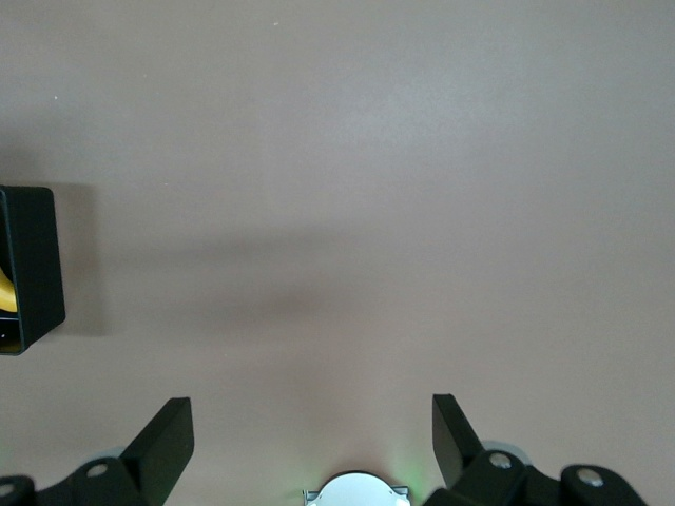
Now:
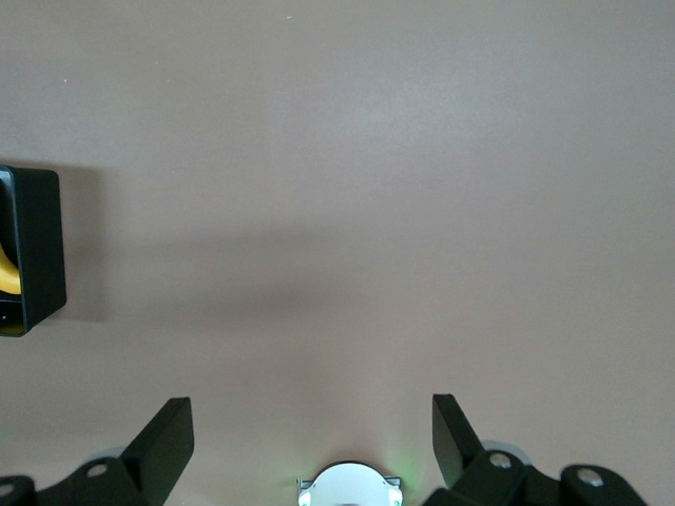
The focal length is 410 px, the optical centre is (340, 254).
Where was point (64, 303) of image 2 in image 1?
[63, 318]
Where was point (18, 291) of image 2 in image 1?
[15, 309]
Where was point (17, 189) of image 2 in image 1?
[10, 208]
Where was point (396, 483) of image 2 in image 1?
[403, 492]
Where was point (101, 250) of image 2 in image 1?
[98, 265]
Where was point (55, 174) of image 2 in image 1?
[49, 191]
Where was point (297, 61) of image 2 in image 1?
[286, 68]
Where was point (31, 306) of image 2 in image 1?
[28, 323]
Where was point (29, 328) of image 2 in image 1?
[26, 346]
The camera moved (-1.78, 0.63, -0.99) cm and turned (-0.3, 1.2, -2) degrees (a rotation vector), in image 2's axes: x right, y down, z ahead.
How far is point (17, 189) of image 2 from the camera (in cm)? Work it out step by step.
Same point in image 1: (10, 208)
Lens distortion: small
Corrected for the turn = (10, 208) rotated by (0.3, -1.2, 2) degrees = (-3, 193)
Shift in x = -3 - 17 = -20 px
Pixels from centre = -3 - 340 = -343 px
Depth = (focal length * move right - pixels from centre * move ahead) / shift = (410 * (-1.78) - (-343) * (-0.99)) / (-20) = (-729.8 - 339.57) / (-20) = -1069.37 / (-20) = 53.5 cm
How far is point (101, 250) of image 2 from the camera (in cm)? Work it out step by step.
Same point in image 1: (98, 265)
Lens distortion: small
Corrected for the turn = (98, 265) rotated by (0.3, -1.2, 2) degrees = (86, 254)
Shift in x = 86 - 101 = -15 px
Pixels from centre = 86 - 340 = -254 px
Depth = (focal length * move right - pixels from centre * move ahead) / shift = (410 * (-1.78) - (-254) * (-0.99)) / (-15) = (-729.8 - 251.46) / (-15) = -981.26 / (-15) = 65.4 cm
